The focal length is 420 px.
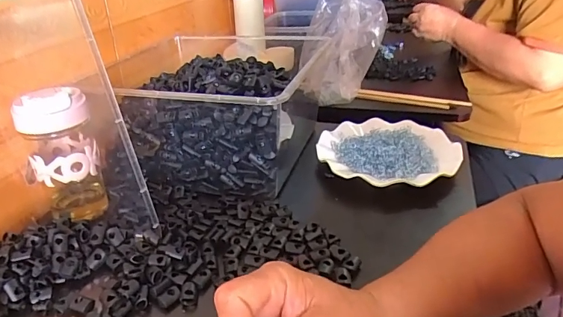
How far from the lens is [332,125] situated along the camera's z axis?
0.732 meters

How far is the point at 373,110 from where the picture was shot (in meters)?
0.803

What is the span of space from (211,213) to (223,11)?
673 mm

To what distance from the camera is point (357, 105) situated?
80.1cm

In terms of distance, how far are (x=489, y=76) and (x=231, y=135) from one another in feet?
2.375

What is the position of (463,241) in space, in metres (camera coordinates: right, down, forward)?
(0.142, 0.065, 0.351)

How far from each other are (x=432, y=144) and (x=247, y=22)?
1.937 ft

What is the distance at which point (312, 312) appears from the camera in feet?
0.815

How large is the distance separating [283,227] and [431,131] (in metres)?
0.288

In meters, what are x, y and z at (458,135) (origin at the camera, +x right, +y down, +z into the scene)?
(0.402, -0.052, 1.016)

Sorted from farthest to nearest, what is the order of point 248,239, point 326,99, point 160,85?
point 326,99 → point 160,85 → point 248,239

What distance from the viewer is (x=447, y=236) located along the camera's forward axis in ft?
1.177

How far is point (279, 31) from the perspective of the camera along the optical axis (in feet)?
3.480

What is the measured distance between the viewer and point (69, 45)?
0.528 meters

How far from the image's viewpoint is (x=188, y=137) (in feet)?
1.643

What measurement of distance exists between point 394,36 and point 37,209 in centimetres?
119.2

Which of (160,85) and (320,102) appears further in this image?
(320,102)

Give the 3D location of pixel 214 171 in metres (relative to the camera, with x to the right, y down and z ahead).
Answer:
(-0.086, 0.017, 0.522)

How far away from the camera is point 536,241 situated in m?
0.350

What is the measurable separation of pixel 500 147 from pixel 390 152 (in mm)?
550

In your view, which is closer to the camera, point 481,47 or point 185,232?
point 185,232

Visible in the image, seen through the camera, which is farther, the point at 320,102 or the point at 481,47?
the point at 481,47

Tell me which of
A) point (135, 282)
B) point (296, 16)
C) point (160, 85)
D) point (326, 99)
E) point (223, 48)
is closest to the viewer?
point (135, 282)
